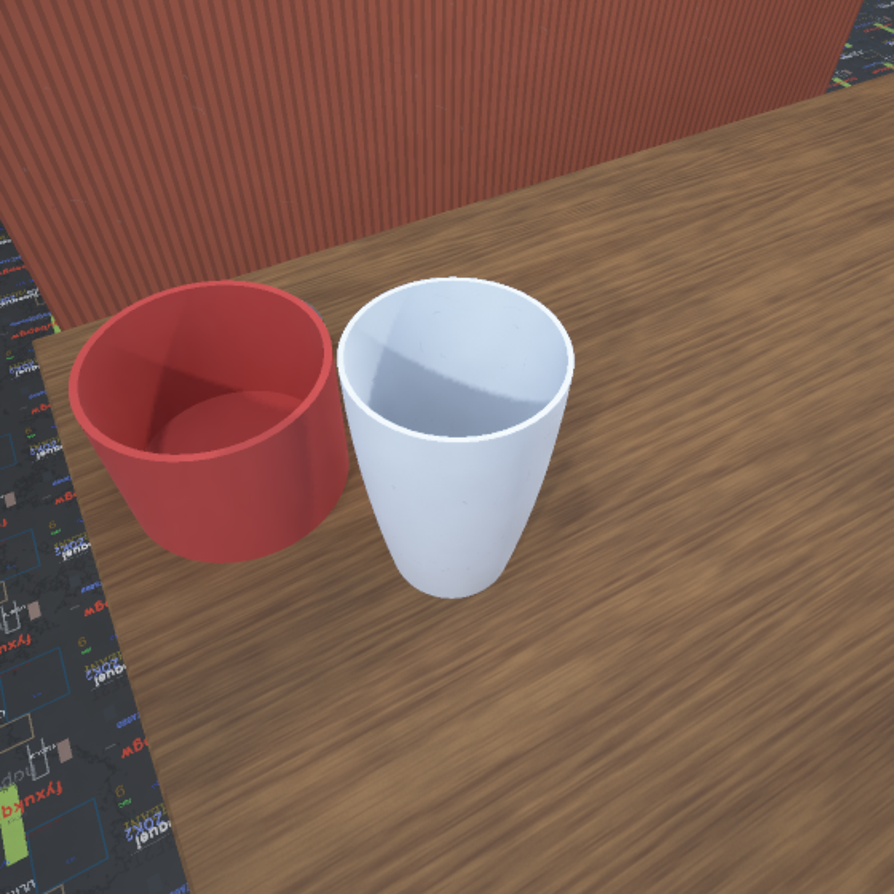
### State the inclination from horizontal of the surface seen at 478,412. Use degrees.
84

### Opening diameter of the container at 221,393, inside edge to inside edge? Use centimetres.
10

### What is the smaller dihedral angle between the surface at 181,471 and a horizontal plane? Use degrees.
90

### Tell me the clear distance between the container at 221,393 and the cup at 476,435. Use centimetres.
2

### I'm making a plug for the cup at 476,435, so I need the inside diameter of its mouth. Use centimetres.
8

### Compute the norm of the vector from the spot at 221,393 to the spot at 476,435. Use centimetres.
16

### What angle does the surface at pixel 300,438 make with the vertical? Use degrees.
0

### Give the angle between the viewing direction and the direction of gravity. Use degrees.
39

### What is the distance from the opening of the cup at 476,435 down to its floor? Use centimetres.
12

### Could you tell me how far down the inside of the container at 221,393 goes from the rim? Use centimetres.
7

